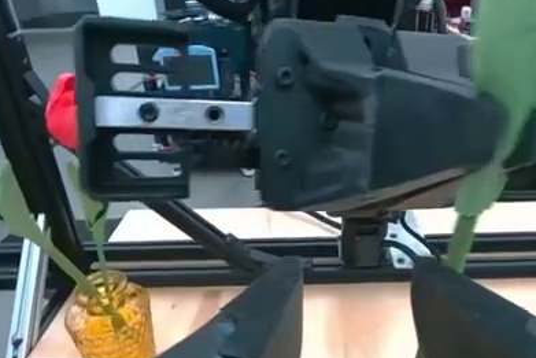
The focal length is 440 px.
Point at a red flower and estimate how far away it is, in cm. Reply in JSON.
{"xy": [62, 126], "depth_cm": 22.6}
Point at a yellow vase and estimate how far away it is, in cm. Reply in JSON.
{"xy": [107, 320], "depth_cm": 39.1}
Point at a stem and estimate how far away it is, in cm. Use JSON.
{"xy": [464, 229], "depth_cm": 10.0}
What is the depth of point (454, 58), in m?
0.144
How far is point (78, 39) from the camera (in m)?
0.132
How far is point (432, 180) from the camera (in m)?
0.100
